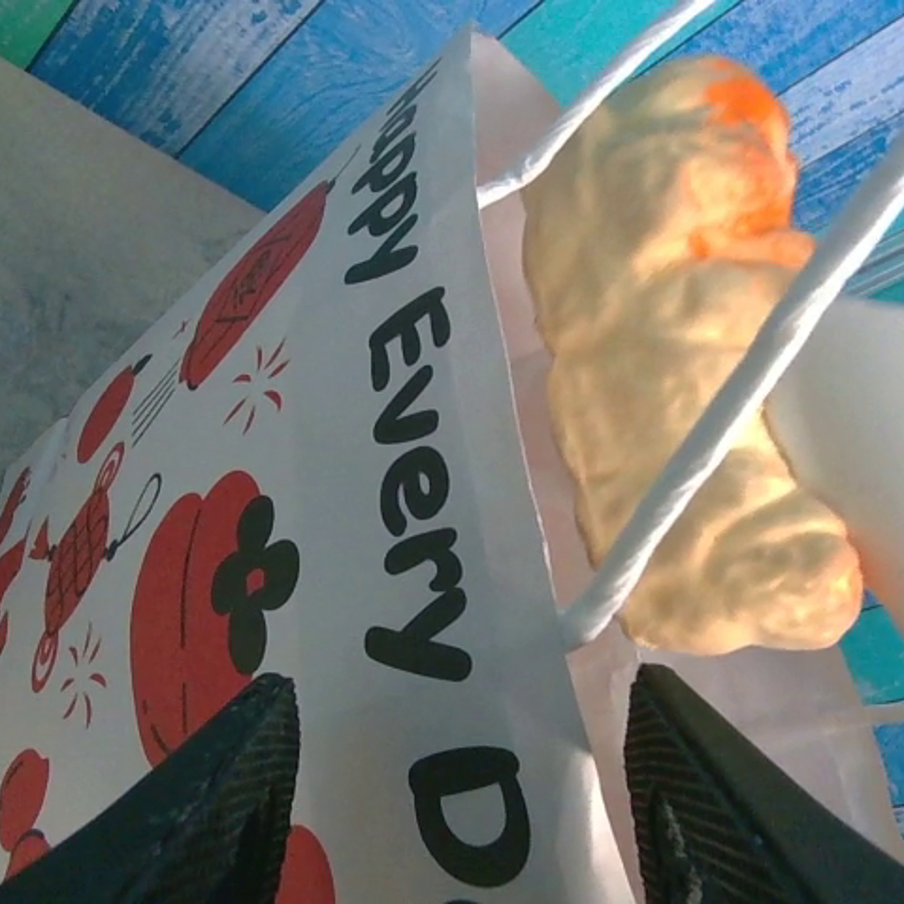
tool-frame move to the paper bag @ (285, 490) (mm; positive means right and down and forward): [-32, -7, 45]
